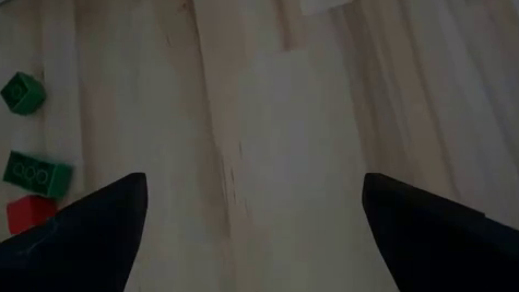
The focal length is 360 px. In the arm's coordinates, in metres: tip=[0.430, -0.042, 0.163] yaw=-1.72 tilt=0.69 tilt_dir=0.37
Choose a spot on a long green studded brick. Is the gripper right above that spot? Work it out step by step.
Long green studded brick: pixel (39, 175)
Going straight down, the gripper lands at: (325, 199)
Offset right in the picture ≈ -0.255 m
Offset up in the picture ≈ 0.022 m
Picture right, in the arm's axes = (cos(yaw), sin(yaw)) = (cos(-1.72), sin(-1.72)) = (-0.149, -0.989)
Picture up, in the arm's axes = (-sin(yaw), cos(yaw)) = (0.989, -0.149)
Move = offset right × picture right + offset up × picture up = -0.255 × (-0.149, -0.989) + 0.022 × (0.989, -0.149) = (0.060, 0.249) m
Goal = tip + move = (0.430, -0.042) + (0.060, 0.249) = (0.490, 0.207) m
Length of the move = √(0.060² + 0.249²) = 0.256 m
Lined up (within 0.02 m)? 0.256 ≥ 0.02, so no
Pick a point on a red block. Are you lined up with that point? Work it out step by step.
Red block: pixel (32, 210)
Going straight down, the gripper lands at: (325, 199)
Offset right in the picture ≈ -0.254 m
Offset up in the picture ≈ -0.010 m
Picture right, in the arm's axes = (cos(yaw), sin(yaw)) = (cos(-1.72), sin(-1.72)) = (-0.149, -0.989)
Picture up, in the arm's axes = (-sin(yaw), cos(yaw)) = (0.989, -0.149)
Move = offset right × picture right + offset up × picture up = -0.254 × (-0.149, -0.989) + (-0.010) × (0.989, -0.149) = (0.028, 0.253) m
Goal = tip + move = (0.430, -0.042) + (0.028, 0.253) = (0.458, 0.211) m
Length of the move = √(0.028² + 0.253²) = 0.255 m
Lined up (within 0.02 m)? 0.255 ≥ 0.02, so no
